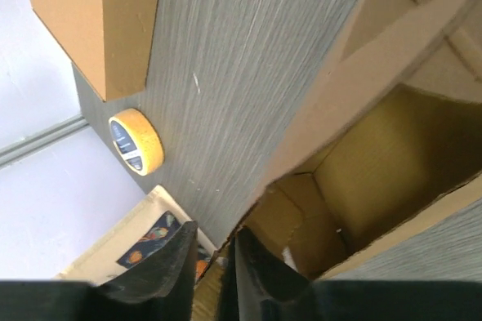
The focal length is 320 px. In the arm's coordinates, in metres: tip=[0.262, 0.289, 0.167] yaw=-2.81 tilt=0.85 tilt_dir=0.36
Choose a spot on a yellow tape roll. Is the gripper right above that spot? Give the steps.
Yellow tape roll: pixel (137, 144)
Where the gripper would land: (381, 109)
Gap right in the image ≈ -0.300 m
Gap up in the image ≈ -0.211 m
Image right, in the arm's axes = (cos(yaw), sin(yaw)) = (cos(-2.81), sin(-2.81)) = (-0.946, -0.326)
Image up, in the arm's axes = (-sin(yaw), cos(yaw)) = (0.326, -0.946)
Move = gap right × image right + gap up × image up = -0.300 × (-0.946, -0.326) + (-0.211) × (0.326, -0.946) = (0.215, 0.297) m
Goal = tip + move = (0.262, 0.289) + (0.215, 0.297) = (0.477, 0.586) m
Length of the move = √(0.215² + 0.297²) = 0.367 m
Lined up (within 0.02 m)? 0.367 ≥ 0.02, so no
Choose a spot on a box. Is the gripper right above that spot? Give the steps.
Box: pixel (104, 34)
Where the gripper would land: (381, 109)
Gap right in the image ≈ -0.268 m
Gap up in the image ≈ -0.025 m, after correcting for the viewing angle (in raw pixels, the point is above the landing spot)
Image right, in the arm's axes = (cos(yaw), sin(yaw)) = (cos(-2.81), sin(-2.81)) = (-0.946, -0.326)
Image up, in the arm's axes = (-sin(yaw), cos(yaw)) = (0.326, -0.946)
Move = gap right × image right + gap up × image up = -0.268 × (-0.946, -0.326) + (-0.025) × (0.326, -0.946) = (0.245, 0.111) m
Goal = tip + move = (0.262, 0.289) + (0.245, 0.111) = (0.507, 0.400) m
Length of the move = √(0.245² + 0.111²) = 0.269 m
Lined up (within 0.02 m)? 0.269 ≥ 0.02, so no
